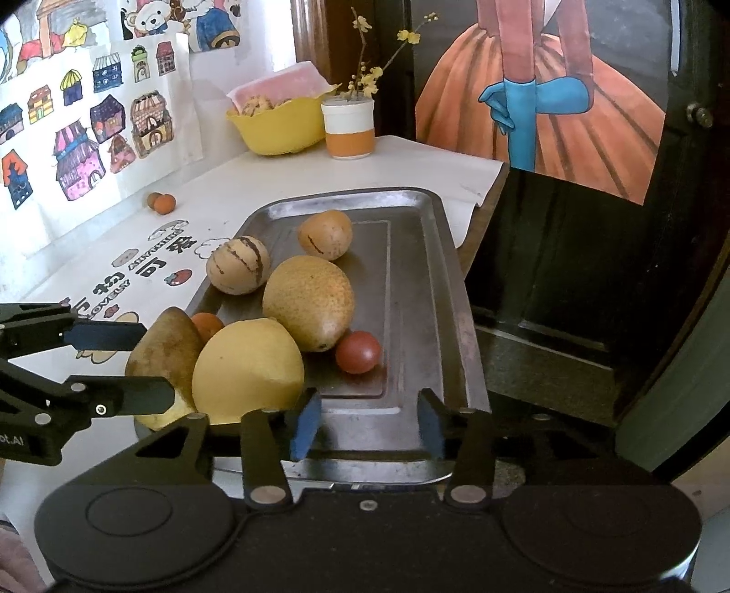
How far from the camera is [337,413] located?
0.177 m

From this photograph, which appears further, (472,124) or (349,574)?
(472,124)

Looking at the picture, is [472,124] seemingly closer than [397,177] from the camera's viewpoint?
No

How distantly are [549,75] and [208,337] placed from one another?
0.788 metres

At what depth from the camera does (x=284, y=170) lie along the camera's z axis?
0.493 metres

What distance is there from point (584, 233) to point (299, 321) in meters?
0.818

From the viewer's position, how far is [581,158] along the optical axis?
0.608 metres

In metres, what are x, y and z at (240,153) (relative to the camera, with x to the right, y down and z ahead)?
(-0.260, -0.325, 0.604)

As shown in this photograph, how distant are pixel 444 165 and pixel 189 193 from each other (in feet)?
1.325

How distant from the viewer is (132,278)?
0.305 meters

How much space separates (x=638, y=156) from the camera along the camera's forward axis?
0.524m

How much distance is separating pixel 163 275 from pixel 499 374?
0.907 meters

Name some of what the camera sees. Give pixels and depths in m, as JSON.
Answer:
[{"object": "yellow fruit", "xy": [249, 370], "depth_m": 0.143}]

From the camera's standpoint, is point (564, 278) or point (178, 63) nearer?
point (178, 63)

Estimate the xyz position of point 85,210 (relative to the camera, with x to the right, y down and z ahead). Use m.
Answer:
(-0.414, -0.151, 0.352)

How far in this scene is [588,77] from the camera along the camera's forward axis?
1.562 feet

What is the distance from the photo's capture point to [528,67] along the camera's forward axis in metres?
0.533

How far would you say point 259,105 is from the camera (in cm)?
46.3
